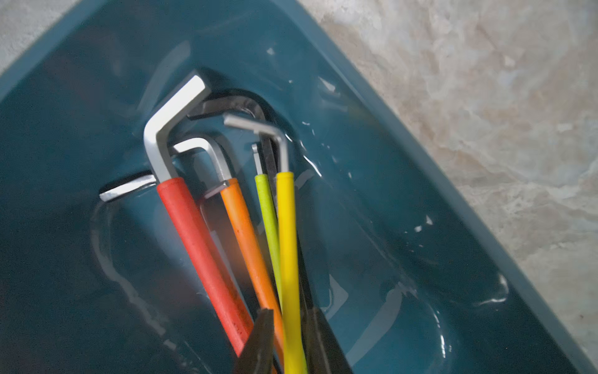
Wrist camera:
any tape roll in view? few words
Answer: No, no tape roll.
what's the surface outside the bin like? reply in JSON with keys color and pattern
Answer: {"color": "beige-grey", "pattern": "mottled, stone-like"}
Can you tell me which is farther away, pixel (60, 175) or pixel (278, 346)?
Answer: Pixel (278, 346).
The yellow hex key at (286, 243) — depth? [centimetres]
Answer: 10.2 centimetres.
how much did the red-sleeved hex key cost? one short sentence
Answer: Can't tell its price from a photo.
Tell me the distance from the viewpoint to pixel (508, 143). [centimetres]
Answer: 13.8 centimetres.
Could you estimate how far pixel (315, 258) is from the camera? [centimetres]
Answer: 13.3 centimetres.
